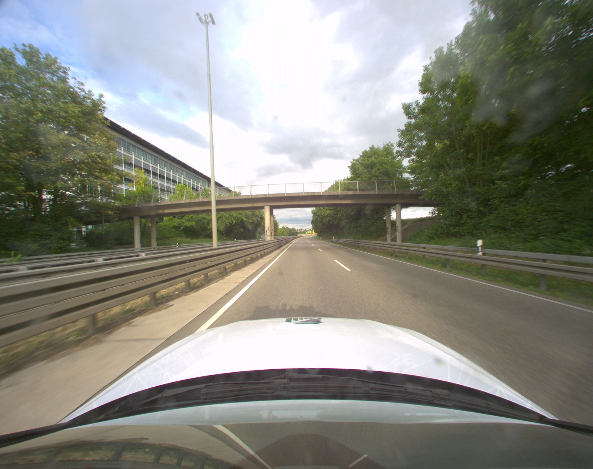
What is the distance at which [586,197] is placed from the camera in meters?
9.01

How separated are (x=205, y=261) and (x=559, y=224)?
14.4 meters

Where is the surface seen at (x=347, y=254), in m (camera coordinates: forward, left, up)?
(16.80, -3.52, -1.59)

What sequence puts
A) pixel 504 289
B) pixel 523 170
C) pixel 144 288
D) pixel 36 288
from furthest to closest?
1. pixel 523 170
2. pixel 504 289
3. pixel 144 288
4. pixel 36 288

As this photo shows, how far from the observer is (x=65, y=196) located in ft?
56.2

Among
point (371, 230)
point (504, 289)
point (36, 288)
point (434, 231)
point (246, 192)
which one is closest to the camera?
point (36, 288)

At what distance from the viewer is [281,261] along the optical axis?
13.1 meters

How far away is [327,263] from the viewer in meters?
11.6

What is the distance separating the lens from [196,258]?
634 cm

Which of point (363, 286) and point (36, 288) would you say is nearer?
point (36, 288)

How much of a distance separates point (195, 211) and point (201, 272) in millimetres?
22927

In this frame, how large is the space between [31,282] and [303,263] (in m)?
9.89

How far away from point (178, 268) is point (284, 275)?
3.93 metres

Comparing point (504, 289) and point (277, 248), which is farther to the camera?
point (277, 248)

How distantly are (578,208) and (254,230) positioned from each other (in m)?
67.6

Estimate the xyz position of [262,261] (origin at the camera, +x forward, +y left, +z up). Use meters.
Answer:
(13.19, 2.26, -1.67)

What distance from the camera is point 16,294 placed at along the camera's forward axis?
2493mm

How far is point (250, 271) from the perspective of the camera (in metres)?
9.53

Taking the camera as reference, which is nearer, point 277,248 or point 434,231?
point 434,231

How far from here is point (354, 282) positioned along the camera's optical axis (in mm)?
7006

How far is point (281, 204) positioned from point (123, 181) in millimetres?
15560

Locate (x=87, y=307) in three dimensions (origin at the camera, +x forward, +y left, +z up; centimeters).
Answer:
(321, 308, -106)

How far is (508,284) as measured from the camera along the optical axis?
6512 mm
